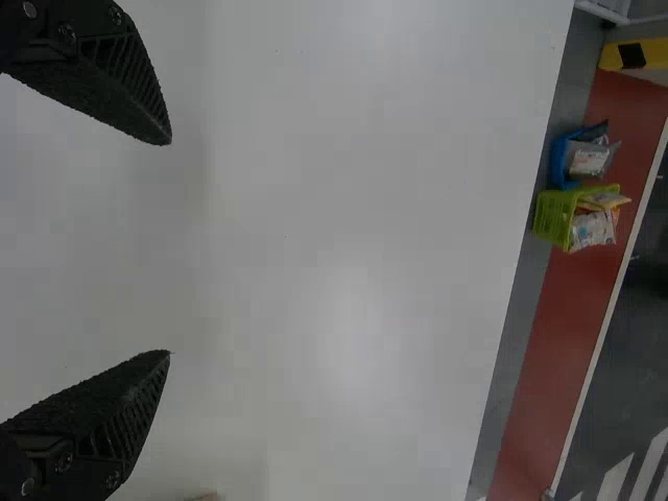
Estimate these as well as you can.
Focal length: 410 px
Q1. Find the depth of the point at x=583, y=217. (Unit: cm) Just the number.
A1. 168

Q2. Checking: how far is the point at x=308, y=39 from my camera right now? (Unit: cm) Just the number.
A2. 25

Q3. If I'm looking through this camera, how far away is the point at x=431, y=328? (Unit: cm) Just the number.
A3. 40

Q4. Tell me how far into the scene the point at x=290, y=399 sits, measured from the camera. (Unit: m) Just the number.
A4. 0.34

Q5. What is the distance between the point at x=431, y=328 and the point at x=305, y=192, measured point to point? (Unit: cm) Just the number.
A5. 20

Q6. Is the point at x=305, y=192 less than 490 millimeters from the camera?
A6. Yes

